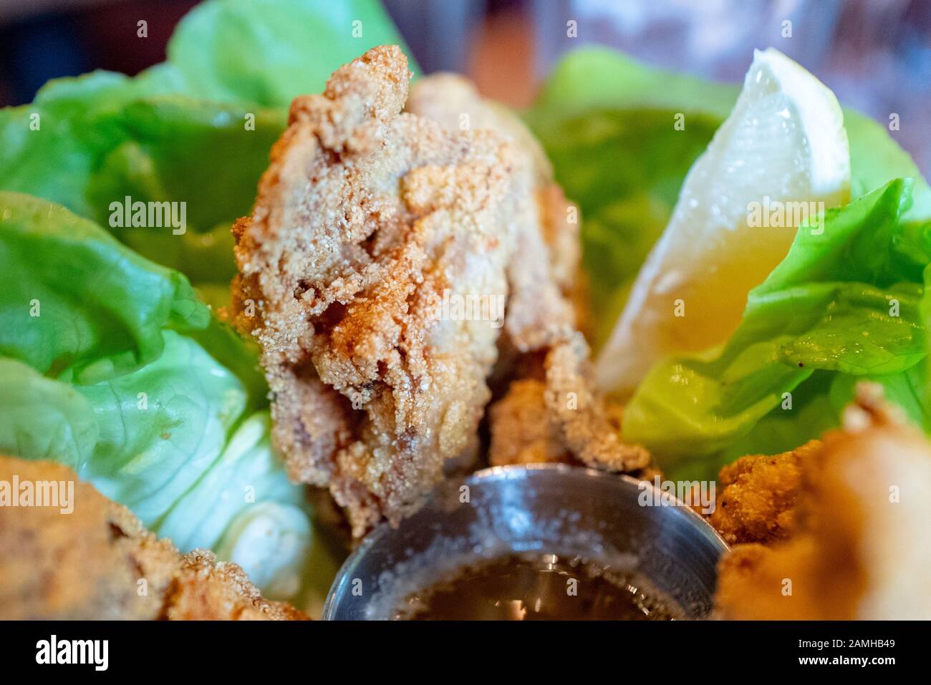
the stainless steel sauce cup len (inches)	2.3
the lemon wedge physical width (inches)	1.1
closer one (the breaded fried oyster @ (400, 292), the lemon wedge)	breaded fried oyster
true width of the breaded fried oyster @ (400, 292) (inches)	1.9
